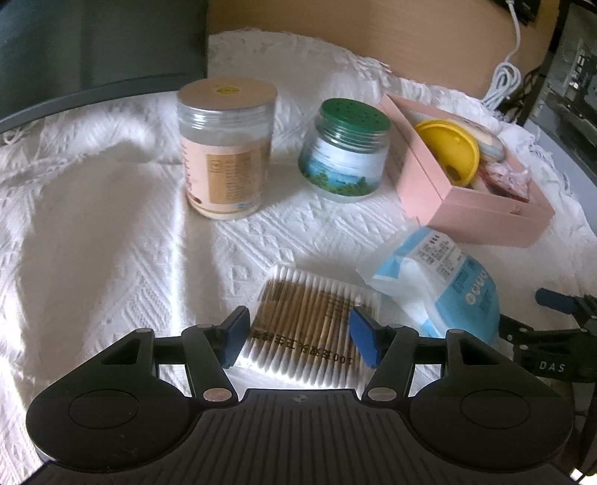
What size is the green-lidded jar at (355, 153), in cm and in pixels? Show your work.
Actual span ~ 7.4 cm
Edge pixels: (306, 136), (384, 164)
Apparent span = sqrt((384 - 306)**2 + (164 - 136)**2) = 83 px
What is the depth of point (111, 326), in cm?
15.5
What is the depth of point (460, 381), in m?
0.058
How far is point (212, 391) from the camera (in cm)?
6.1
